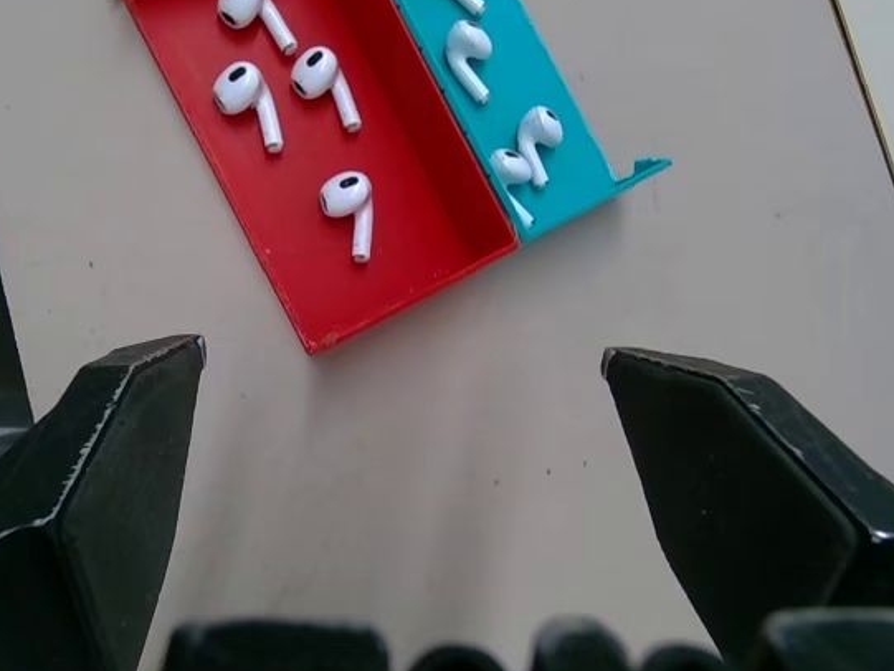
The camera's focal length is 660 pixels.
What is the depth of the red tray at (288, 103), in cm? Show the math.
Actual size: about 7.6 cm
Endpoints: (204, 148), (411, 39)
Size in pixels = sqrt((411 - 204)^2 + (148 - 39)^2) = 234 px
Distance from the camera = focal length * actual size / size in pixels = 660 * 7.6 / 234 = 21.4 cm
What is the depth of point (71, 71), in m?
0.209
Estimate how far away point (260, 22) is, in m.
0.224
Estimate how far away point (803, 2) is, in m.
0.308
